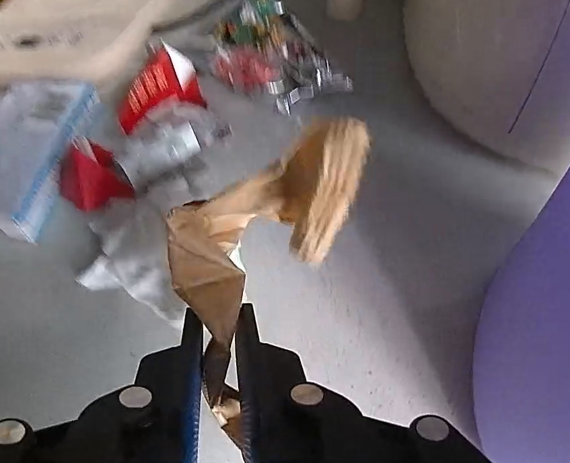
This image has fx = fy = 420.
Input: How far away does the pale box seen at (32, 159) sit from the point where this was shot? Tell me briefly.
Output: The pale box seen at (32, 159) lies at roughly 0.188 m from the camera.
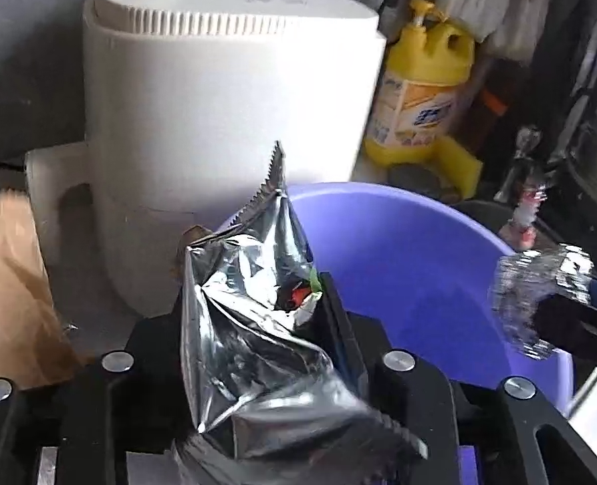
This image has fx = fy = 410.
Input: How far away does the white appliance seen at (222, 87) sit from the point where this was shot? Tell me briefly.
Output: The white appliance seen at (222, 87) lies at roughly 0.199 m from the camera.
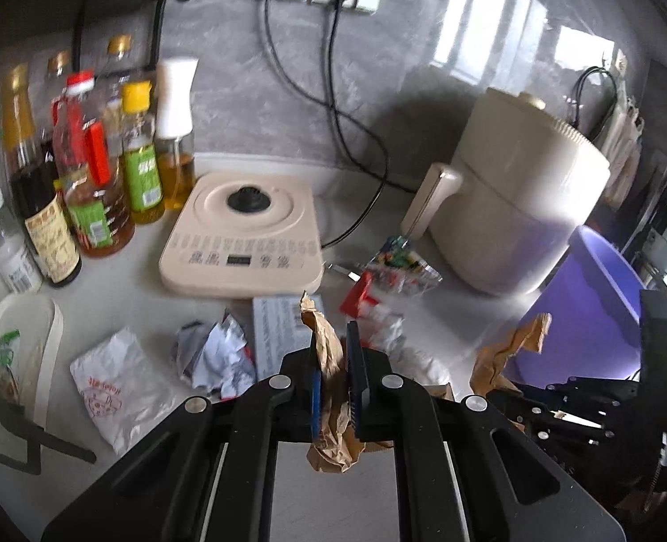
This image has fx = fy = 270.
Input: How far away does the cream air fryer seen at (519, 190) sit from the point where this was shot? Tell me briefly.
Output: The cream air fryer seen at (519, 190) lies at roughly 0.246 m from the camera.
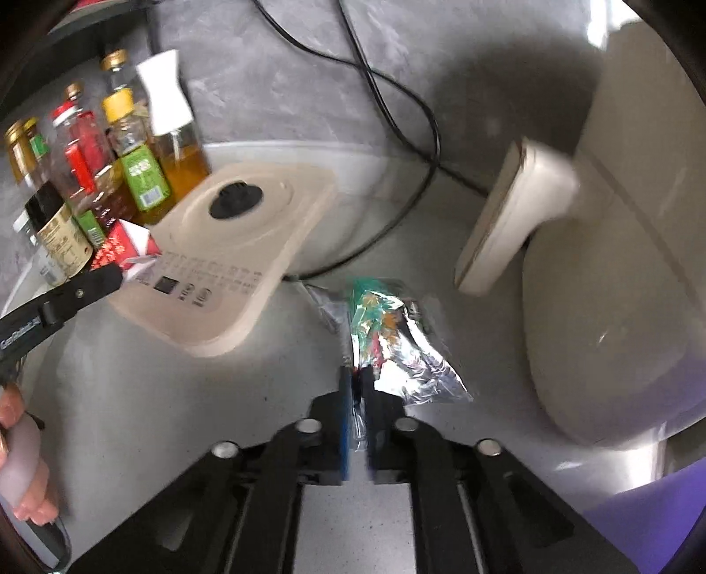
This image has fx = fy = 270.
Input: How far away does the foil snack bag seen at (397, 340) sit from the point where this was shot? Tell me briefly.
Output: The foil snack bag seen at (397, 340) lies at roughly 0.129 m from the camera.
